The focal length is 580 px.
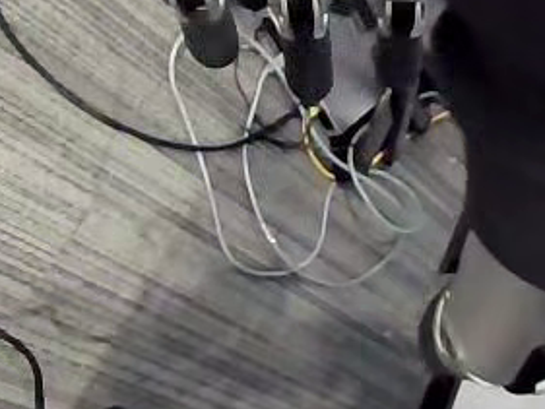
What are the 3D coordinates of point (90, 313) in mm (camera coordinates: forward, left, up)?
(583, 164, -99)

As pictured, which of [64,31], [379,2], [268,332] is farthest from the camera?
[268,332]

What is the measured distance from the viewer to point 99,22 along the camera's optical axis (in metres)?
0.584

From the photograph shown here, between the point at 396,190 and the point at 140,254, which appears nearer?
the point at 140,254

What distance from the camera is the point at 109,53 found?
0.589 metres

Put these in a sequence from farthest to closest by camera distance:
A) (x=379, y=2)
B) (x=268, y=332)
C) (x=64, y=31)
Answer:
(x=268, y=332) > (x=64, y=31) > (x=379, y=2)

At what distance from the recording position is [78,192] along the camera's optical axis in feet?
1.892

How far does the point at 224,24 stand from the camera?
164 mm

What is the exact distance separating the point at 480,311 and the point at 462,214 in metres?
0.777

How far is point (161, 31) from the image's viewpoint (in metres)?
0.614

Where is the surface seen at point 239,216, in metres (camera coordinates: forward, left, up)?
(0.659, 0.034, -0.012)

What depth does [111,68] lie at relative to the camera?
59.0 centimetres

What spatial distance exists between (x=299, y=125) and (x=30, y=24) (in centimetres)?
28.9

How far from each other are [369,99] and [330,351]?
12.34 inches

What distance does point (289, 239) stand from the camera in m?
0.692

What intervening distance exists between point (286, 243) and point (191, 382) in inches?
6.98

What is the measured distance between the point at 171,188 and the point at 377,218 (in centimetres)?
27.9

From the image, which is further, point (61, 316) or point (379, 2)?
point (61, 316)

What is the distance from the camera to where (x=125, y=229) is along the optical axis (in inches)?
23.58

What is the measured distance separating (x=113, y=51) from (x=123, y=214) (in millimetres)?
158

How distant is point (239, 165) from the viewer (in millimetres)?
658

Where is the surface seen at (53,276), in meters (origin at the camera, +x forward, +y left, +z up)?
(0.567, 0.191, -0.062)

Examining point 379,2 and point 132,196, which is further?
point 132,196
